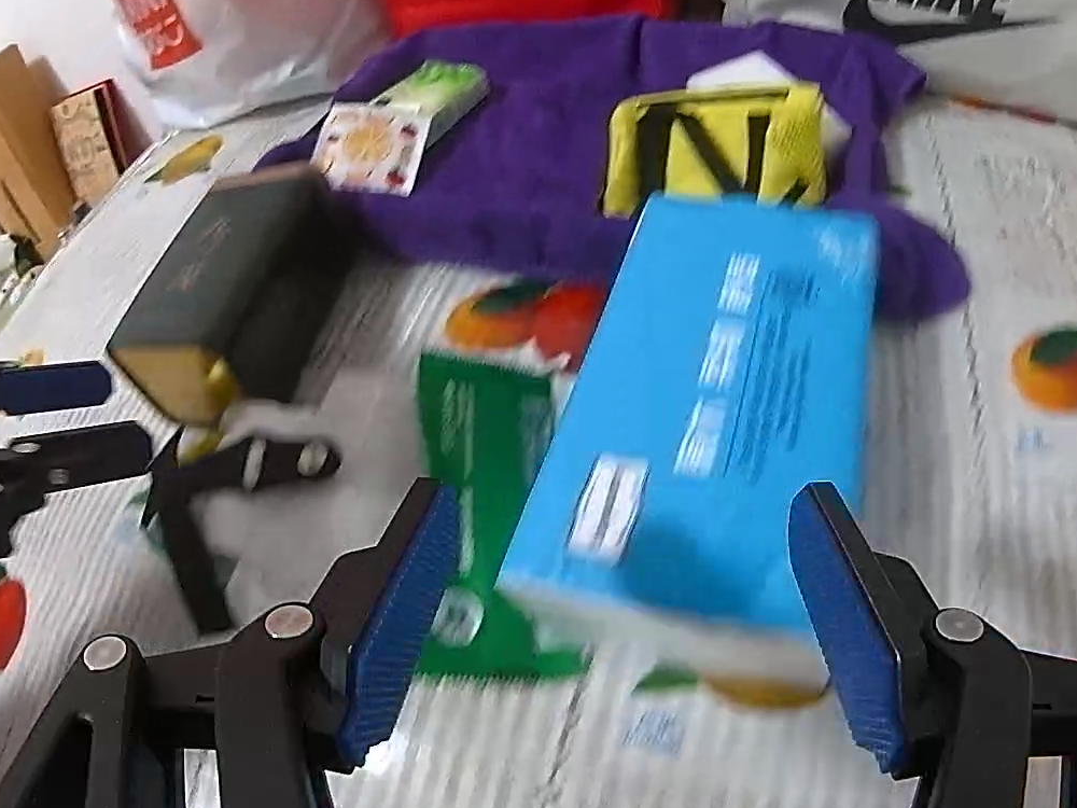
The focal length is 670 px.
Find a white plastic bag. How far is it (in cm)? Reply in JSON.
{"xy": [242, 14], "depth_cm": 40.3}
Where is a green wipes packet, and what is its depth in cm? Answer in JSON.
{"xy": [488, 418], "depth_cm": 24.0}
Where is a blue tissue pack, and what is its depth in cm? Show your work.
Pixel: (721, 394)
Endpoints: (568, 402), (860, 460)
Size in the image = sqrt((860 - 568)^2 + (460 - 402)^2) = 298 px
Actual size: about 8.4 cm
Depth = focal length * actual size / size in the image = 670 * 8.4 / 298 = 18.9 cm
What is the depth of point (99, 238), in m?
0.415
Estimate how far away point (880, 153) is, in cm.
31.2
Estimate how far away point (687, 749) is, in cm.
16.6
